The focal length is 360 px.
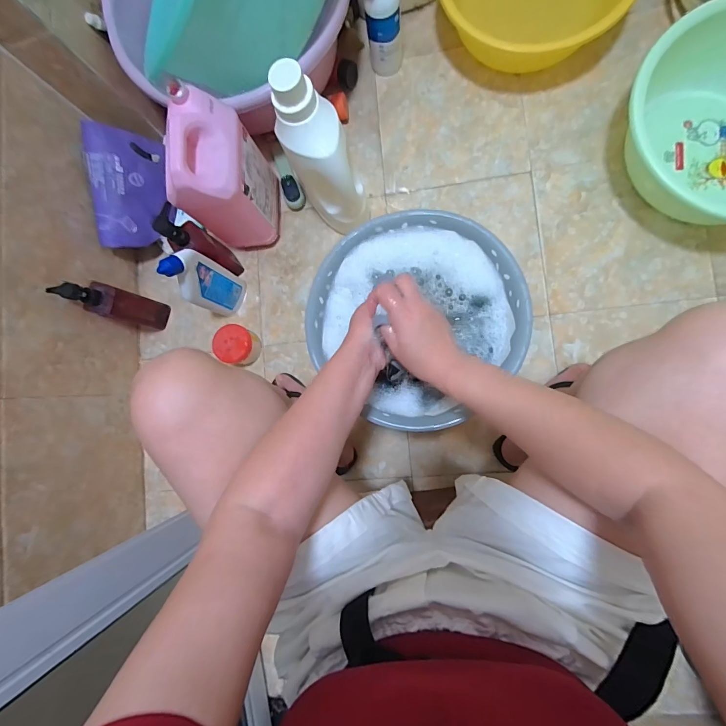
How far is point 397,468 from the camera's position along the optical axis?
0.677 metres

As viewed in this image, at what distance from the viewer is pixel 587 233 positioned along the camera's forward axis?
65.2 centimetres

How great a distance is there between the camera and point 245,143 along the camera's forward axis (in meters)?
0.576

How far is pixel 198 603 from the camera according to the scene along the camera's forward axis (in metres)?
0.214

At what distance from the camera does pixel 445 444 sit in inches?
26.77

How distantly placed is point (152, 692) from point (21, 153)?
0.688 meters

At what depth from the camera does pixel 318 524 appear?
1.206 feet

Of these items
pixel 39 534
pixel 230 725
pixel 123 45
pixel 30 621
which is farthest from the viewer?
pixel 123 45

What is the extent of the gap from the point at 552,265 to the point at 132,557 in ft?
2.561

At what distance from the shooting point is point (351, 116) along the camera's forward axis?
708 mm

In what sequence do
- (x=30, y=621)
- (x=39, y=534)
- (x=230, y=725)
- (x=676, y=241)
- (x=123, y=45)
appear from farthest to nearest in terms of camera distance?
(x=676, y=241)
(x=123, y=45)
(x=39, y=534)
(x=30, y=621)
(x=230, y=725)

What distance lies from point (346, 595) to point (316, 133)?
0.562 meters

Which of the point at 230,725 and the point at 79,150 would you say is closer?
the point at 230,725

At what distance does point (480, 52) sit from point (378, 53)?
182 millimetres

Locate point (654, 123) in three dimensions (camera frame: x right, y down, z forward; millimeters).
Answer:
(498, -409, 618)

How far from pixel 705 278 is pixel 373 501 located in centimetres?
68.8

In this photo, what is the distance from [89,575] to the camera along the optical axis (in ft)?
1.240

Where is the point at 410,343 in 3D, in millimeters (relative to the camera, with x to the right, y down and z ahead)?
(48, -20, 372)

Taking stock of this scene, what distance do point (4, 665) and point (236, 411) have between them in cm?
25.8

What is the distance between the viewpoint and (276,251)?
72.2cm

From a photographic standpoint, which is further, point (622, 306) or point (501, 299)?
point (622, 306)

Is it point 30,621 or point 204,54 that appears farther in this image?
point 204,54

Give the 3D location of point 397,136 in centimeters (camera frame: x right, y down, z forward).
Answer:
(6.7, -43.3, 69.1)
